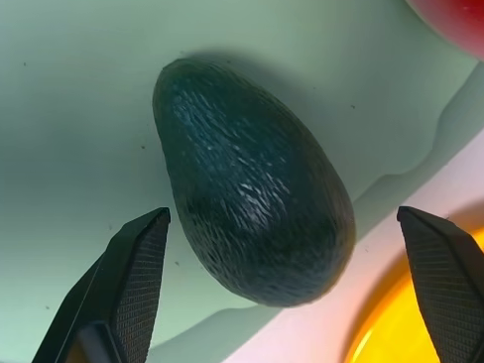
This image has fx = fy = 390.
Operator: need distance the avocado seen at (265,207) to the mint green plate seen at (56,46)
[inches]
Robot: 3.6
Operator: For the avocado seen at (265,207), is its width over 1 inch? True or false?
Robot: true
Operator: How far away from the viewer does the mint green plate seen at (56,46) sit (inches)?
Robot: 5.3
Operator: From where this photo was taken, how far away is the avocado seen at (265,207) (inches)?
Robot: 4.7
